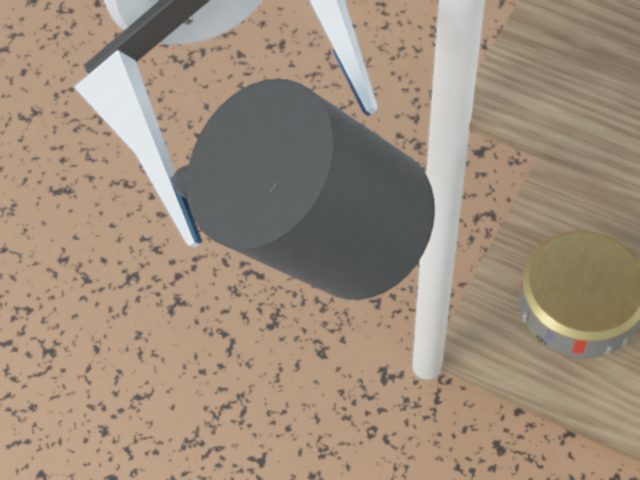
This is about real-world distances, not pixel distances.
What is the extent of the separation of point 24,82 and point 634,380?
0.521m

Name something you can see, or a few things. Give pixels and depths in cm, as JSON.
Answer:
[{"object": "can", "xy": [581, 294], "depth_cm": 86.3}]

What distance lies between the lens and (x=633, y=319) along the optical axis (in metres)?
0.854

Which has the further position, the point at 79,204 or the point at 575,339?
the point at 79,204

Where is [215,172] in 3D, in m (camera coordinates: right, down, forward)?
(-0.040, -0.026, 0.499)

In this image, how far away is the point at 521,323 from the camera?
2.929 ft

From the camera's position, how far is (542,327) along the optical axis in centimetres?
86.3

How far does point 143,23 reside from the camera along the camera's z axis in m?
0.593

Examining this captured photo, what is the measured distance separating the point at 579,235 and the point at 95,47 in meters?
0.419

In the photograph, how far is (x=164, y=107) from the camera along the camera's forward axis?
1007mm

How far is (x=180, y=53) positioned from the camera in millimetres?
1035

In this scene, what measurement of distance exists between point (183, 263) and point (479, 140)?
0.800 feet

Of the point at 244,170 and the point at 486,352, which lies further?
the point at 486,352

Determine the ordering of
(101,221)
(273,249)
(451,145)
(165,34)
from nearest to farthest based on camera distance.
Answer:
(273,249) < (165,34) < (451,145) < (101,221)

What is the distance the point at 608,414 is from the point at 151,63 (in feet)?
1.477

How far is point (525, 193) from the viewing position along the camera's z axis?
948 millimetres

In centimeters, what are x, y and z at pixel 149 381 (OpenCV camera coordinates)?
(-11.7, 9.7, 88.5)

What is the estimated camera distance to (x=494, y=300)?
0.903 metres
